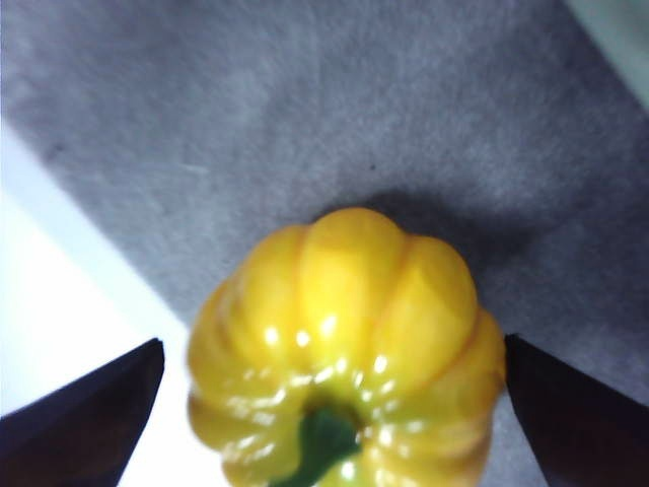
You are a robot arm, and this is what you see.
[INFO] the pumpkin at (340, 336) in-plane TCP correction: right: 0 cm, then up: 2 cm
